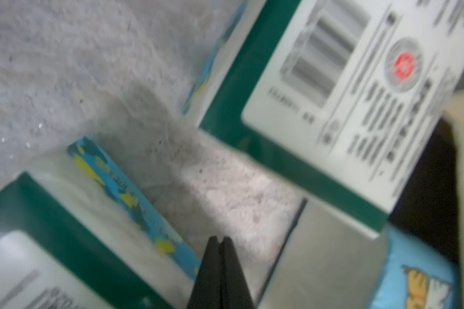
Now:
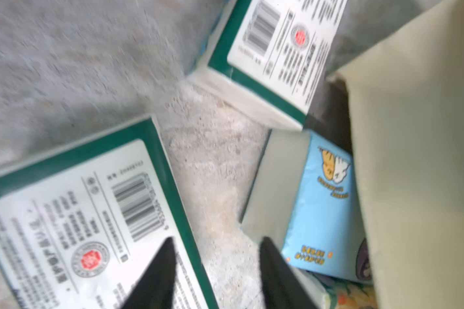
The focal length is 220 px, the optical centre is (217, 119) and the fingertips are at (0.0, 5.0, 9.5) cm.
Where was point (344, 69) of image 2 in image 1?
[453, 104]
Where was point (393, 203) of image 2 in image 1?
out of view
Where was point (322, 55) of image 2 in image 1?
[440, 101]
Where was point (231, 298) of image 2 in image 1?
out of view
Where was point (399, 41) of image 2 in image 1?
out of view
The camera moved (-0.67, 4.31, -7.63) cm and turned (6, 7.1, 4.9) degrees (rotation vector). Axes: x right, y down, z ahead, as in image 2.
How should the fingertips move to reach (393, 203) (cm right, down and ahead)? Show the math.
Match in image 1: out of view, so can't triangulate
Depth ≈ 16.8 cm
Right of the camera ≈ 13.5 cm
Down from the camera ≈ 6.0 cm
From the fingertips = (right, down, depth) - fingertips = (13.5, 6.0, 16.8) - (0.0, 5.0, 9.5) = (13.5, 1.0, 7.3) cm
If I closed now, would that point be between the fingertips? no
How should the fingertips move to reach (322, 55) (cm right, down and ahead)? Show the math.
Match in image 1: (440, 101)
Lens distortion: small
Corrected for the turn = (440, 101) rotated by (-6, -7.1, -4.9) degrees = (388, 109)
Disparity in x = 388 - 322 = 66 px
Pixels from centre = 388 - 217 = 171 px
Depth = (focal length × move right - pixels from centre × move ahead) / disparity = (220 × (-0.67) - 171 × (-7.63)) / 66 = (-147.4 - (-1304.73)) / 66 = 1157.33 / 66 = 17.5 cm
Right of the camera ≈ 8.3 cm
Down from the camera ≈ -4.8 cm
From the fingertips = (right, down, depth) - fingertips = (8.3, -4.8, 17.5) - (0.0, 5.0, 9.5) = (8.3, -9.8, 8.0) cm
If I closed now, would that point be between the fingertips? no
